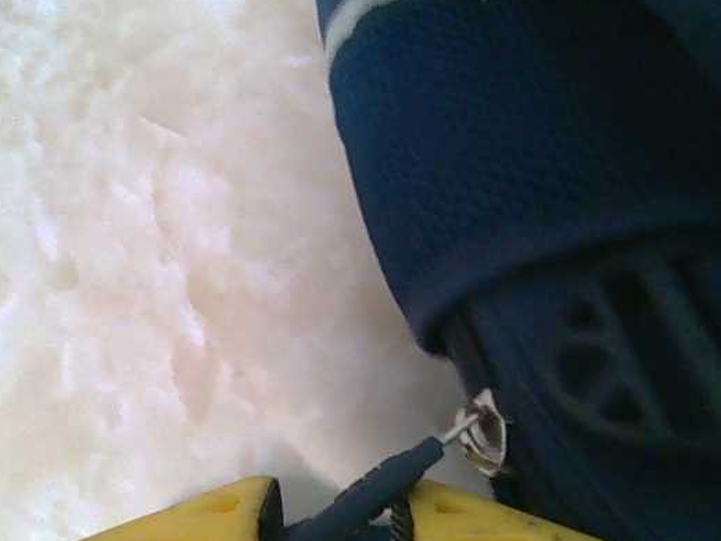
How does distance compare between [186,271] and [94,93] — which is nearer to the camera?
[186,271]

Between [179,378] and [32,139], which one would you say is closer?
[179,378]

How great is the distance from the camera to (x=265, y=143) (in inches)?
8.25

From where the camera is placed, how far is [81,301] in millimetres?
189

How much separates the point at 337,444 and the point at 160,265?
89mm

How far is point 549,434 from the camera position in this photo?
0.276 ft

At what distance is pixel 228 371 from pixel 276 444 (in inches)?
1.15

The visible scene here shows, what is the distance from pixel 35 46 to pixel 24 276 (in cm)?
10.8

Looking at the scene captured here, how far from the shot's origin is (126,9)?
23.7cm

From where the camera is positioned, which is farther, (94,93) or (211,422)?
(94,93)

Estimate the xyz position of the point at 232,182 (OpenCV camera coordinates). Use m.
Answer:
(-0.048, -0.033, 0.204)

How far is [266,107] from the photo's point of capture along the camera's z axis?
0.21 meters

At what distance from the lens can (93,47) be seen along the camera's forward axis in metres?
0.23

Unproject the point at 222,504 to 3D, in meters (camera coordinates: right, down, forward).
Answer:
(-0.020, 0.035, 0.078)

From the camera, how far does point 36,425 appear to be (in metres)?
0.17

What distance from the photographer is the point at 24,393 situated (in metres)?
0.18

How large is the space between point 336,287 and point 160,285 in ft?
0.21

